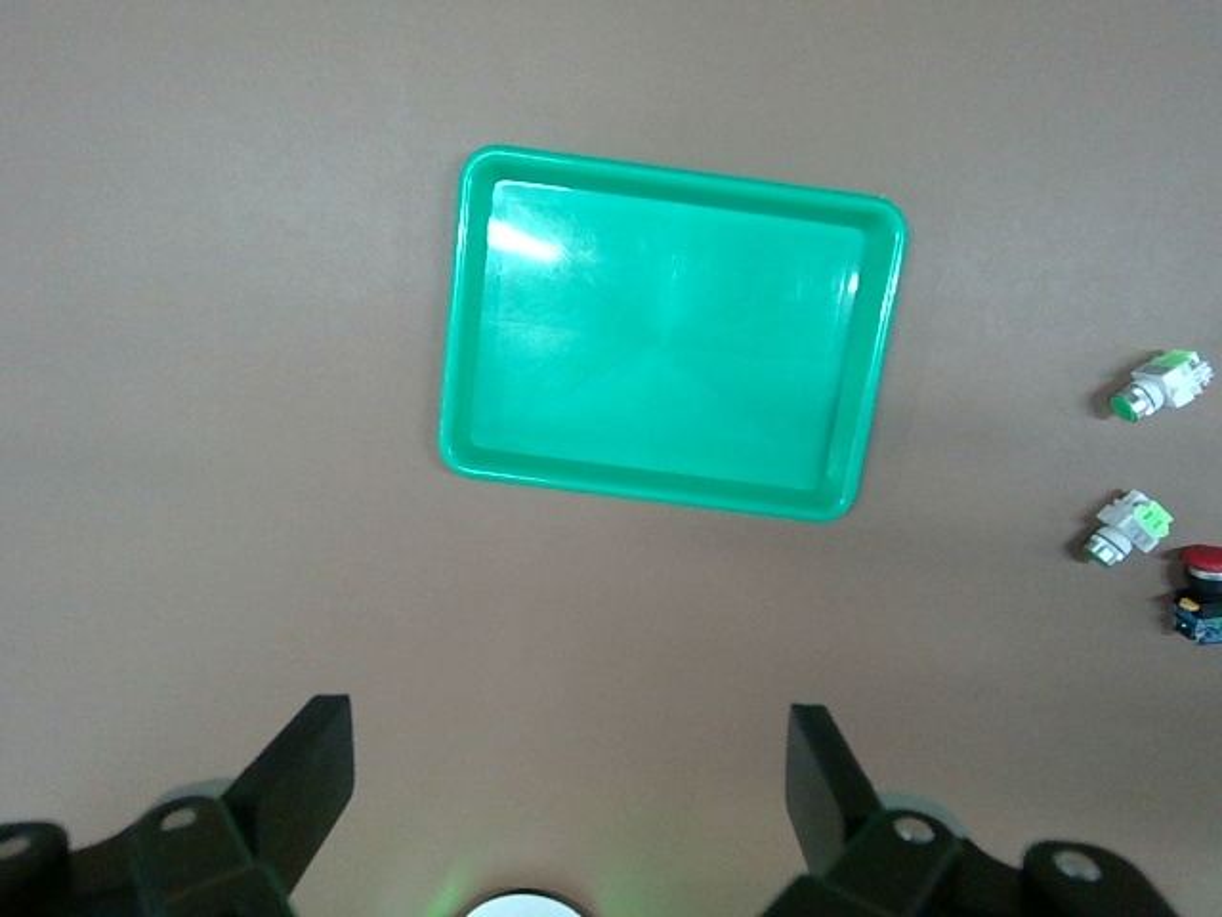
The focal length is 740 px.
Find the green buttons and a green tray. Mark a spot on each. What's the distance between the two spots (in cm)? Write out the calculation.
Green buttons: at (1127, 526), depth ~ 59.8 cm
Green tray: at (669, 356), depth ~ 59.5 cm
Difference across the image ~ 39.9 cm
Depth difference = 59.8 - 59.5 = 0.3 cm
Straight-line distance = sqrt(difference across the image**2 + depth difference**2) = sqrt(39.9**2 + 0.3**2) = 39.9 cm
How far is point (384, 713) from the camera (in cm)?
66.3
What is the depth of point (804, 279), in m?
0.582
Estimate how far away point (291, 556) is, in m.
0.631
